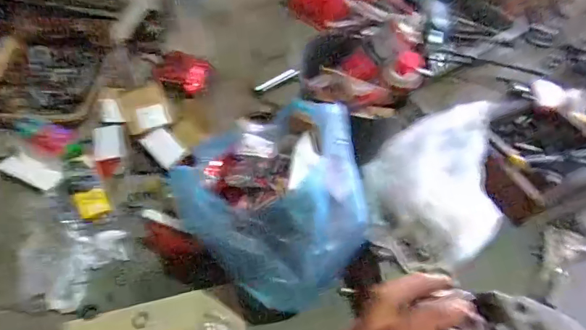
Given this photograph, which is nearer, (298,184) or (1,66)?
(298,184)

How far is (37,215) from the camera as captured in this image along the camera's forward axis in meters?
0.798

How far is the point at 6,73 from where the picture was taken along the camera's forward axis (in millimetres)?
1049

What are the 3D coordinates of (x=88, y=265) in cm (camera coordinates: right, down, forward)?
(-37.1, 18.2, 75.2)

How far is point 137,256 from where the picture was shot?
2.597 feet

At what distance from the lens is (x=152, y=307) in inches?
28.37

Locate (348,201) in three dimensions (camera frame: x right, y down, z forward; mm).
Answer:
(82, 56, 644)

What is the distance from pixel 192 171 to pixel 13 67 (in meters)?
0.733

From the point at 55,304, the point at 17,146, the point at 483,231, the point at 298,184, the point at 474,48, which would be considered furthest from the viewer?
the point at 474,48

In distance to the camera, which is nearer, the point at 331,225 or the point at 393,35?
the point at 331,225

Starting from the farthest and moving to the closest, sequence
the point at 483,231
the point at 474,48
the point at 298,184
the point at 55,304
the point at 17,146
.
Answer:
1. the point at 474,48
2. the point at 17,146
3. the point at 483,231
4. the point at 55,304
5. the point at 298,184

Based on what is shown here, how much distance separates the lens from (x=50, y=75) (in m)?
1.044

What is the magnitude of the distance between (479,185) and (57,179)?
824 mm

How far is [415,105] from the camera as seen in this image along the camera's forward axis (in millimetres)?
1035

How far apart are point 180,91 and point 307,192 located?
20.84 inches

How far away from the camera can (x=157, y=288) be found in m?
0.776

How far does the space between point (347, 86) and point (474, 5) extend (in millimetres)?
656

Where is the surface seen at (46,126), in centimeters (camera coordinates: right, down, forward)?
(-51.0, -7.7, 88.0)

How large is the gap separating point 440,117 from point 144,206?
582 mm

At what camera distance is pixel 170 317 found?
723 millimetres

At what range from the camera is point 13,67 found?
3.451 ft

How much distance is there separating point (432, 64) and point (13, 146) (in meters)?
0.998

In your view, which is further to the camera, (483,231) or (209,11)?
(209,11)
